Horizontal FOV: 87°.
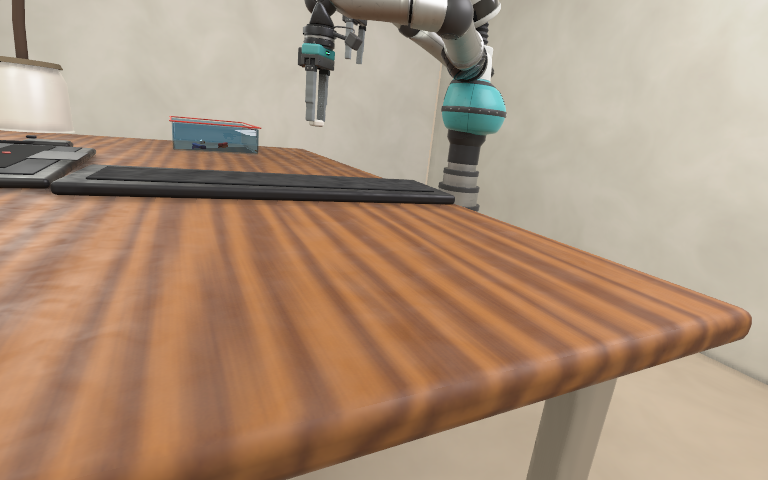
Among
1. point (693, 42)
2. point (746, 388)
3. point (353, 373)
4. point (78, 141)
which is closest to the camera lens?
point (353, 373)

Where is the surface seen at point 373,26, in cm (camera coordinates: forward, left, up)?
(328.3, 8.5, 172.7)

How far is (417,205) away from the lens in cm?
84.5

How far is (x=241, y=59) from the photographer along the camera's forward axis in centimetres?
293.2

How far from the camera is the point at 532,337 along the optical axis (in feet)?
1.101

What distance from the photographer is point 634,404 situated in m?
1.489

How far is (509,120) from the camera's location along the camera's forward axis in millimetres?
2955

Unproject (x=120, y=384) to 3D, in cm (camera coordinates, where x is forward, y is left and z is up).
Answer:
(23.2, 15.0, -8.2)

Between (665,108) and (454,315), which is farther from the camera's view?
(665,108)

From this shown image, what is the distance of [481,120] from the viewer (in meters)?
1.224

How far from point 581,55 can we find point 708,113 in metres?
0.825

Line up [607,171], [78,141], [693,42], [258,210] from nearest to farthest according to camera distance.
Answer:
1. [258,210]
2. [78,141]
3. [693,42]
4. [607,171]

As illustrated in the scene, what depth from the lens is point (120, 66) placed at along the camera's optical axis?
103.72 inches

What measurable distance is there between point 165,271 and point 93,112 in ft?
9.636

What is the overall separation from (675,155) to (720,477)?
4.713ft

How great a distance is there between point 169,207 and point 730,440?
1.801 metres

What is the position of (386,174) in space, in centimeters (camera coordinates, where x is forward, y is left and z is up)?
(372.6, -2.3, 60.1)

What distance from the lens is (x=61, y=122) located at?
5.056 ft

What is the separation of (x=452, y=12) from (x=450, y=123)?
480 millimetres

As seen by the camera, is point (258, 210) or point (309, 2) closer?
point (258, 210)

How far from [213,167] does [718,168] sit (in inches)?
82.99

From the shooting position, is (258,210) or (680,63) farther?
(680,63)

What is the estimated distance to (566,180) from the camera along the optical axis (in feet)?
8.352
